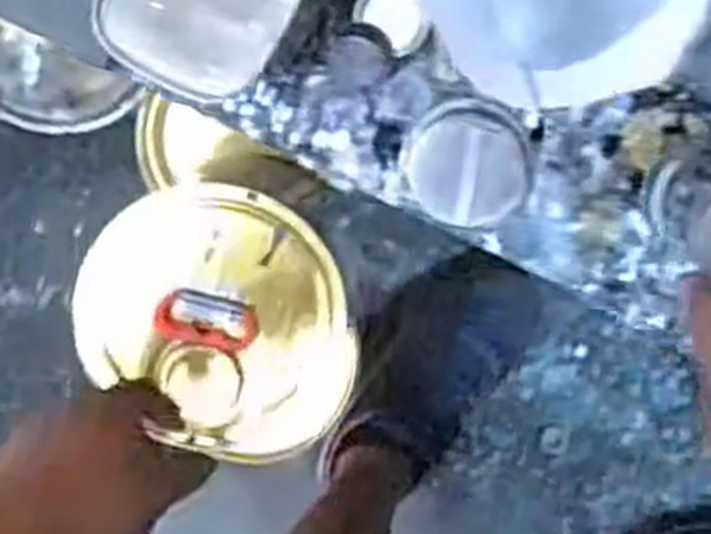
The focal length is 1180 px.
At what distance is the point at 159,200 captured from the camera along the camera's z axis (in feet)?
2.371

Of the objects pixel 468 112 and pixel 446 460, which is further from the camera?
pixel 446 460

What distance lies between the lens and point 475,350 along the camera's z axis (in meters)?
1.120

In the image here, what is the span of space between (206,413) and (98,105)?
298mm

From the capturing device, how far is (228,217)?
0.719 m

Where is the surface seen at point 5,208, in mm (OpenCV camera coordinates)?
(-319, -56, 1122)

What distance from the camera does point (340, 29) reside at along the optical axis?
551mm

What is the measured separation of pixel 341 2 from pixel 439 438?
0.655m

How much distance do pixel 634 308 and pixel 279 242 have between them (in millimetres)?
238

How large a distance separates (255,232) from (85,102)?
27.3 centimetres

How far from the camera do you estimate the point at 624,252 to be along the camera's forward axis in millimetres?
576

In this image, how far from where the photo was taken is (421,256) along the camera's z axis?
1123 mm

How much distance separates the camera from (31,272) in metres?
1.129

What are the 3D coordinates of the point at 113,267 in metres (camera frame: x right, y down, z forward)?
(-0.145, -0.001, 0.736)

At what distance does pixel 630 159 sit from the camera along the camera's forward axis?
22.13 inches

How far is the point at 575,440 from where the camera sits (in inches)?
45.82

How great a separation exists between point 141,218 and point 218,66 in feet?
1.142

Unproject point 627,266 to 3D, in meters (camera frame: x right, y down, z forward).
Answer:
(0.135, 0.000, 0.577)

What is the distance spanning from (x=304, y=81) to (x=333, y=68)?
1.5 centimetres
